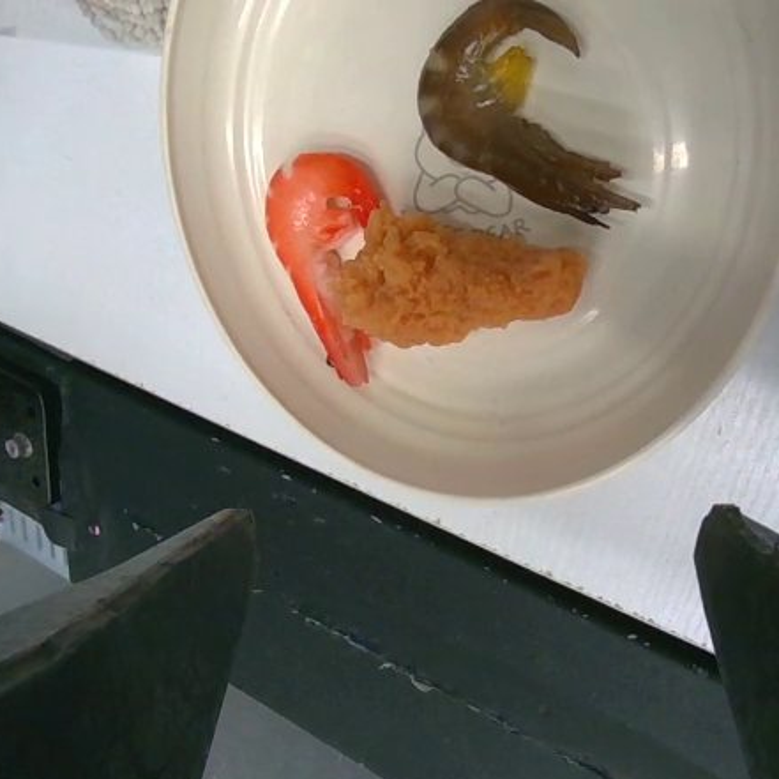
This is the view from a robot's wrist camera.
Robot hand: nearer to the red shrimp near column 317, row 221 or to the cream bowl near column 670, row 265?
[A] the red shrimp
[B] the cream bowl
[B] the cream bowl
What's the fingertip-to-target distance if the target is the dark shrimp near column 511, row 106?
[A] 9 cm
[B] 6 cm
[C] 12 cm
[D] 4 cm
[C] 12 cm
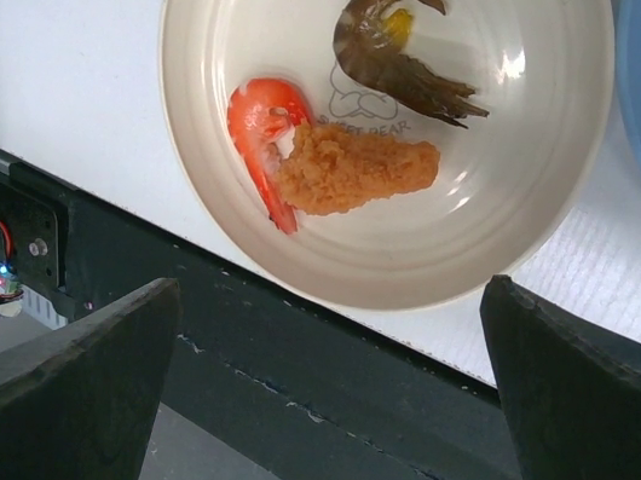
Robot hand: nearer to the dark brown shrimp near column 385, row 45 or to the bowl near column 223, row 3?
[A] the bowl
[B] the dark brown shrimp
[B] the dark brown shrimp
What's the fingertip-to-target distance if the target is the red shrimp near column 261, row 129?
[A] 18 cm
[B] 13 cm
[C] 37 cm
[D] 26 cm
[B] 13 cm
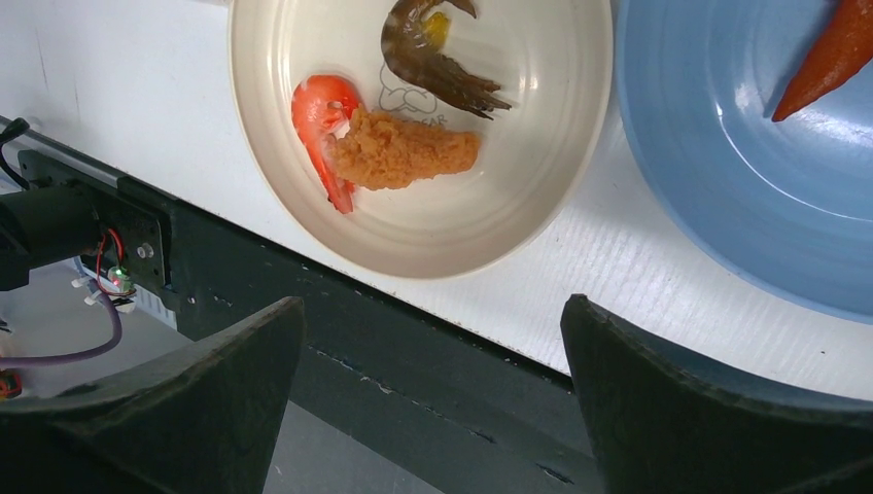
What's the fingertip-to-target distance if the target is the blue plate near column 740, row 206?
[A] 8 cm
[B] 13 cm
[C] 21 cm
[B] 13 cm
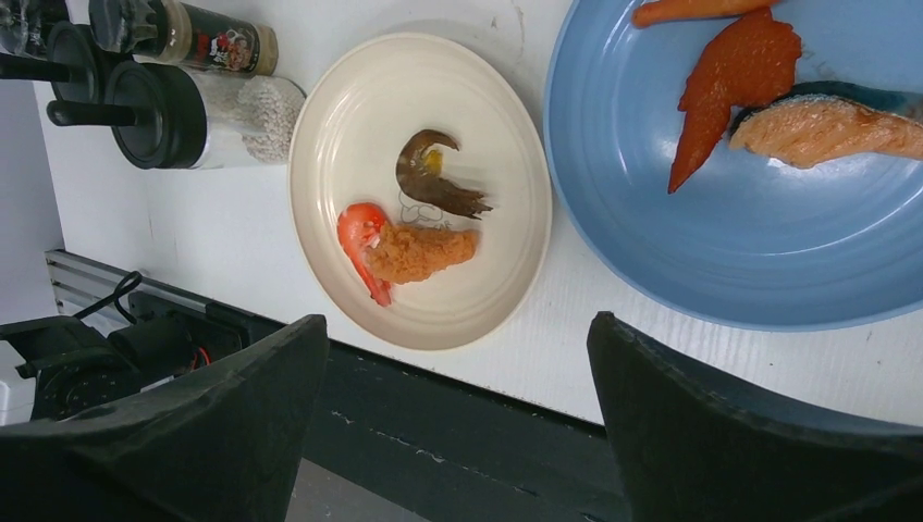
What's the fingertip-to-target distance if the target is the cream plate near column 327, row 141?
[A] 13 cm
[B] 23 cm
[B] 23 cm
